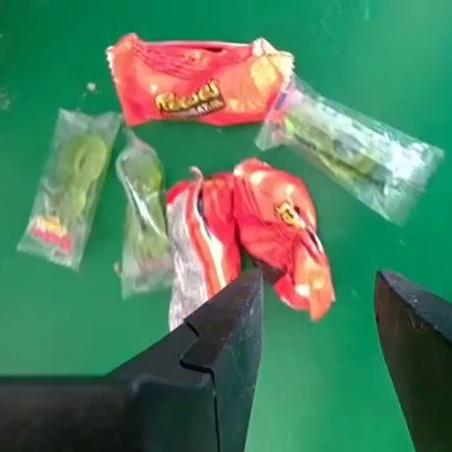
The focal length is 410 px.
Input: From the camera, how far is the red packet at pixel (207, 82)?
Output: 7.1 in
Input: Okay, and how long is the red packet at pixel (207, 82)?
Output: 3.1 in
